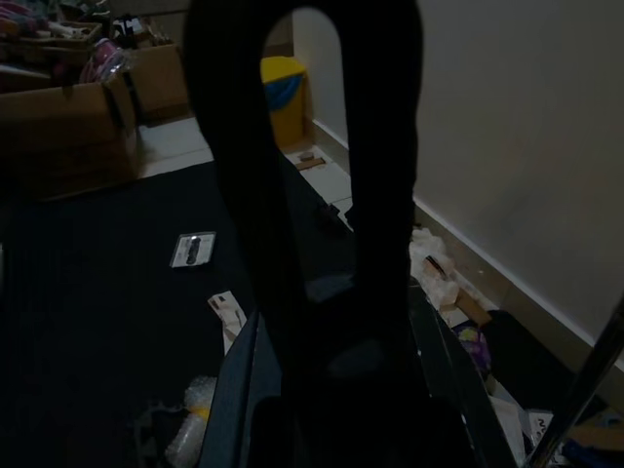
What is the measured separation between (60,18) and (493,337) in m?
1.949

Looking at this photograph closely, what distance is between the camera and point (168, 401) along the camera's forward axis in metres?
0.777

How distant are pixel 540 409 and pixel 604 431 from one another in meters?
0.100

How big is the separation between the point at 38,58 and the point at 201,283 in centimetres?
92.1

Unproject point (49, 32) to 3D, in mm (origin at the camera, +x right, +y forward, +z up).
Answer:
(-870, 1289, 663)

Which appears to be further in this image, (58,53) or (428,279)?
(58,53)

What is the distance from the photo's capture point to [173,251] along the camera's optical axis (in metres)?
1.117

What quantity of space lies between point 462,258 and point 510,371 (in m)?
0.295

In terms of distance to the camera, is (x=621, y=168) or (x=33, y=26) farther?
(x=33, y=26)

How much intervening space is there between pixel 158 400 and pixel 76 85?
1.009m

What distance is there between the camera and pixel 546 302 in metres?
0.826

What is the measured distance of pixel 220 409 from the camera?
6.8 centimetres

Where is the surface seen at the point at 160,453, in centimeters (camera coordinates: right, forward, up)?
(-27.3, 69.8, -39.4)

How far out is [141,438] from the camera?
28.30 inches

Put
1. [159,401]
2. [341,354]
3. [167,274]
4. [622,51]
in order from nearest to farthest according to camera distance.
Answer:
1. [341,354]
2. [622,51]
3. [159,401]
4. [167,274]

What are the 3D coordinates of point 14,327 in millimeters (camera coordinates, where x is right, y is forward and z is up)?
(-706, 923, -221)

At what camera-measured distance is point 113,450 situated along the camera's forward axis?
2.323 ft

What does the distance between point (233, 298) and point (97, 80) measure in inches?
36.16

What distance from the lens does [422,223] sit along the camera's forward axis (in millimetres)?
1109

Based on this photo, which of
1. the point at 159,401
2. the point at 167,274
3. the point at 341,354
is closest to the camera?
the point at 341,354

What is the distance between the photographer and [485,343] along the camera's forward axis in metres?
0.805

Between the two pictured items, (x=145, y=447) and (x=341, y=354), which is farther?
(x=145, y=447)

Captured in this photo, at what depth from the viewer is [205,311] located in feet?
3.112
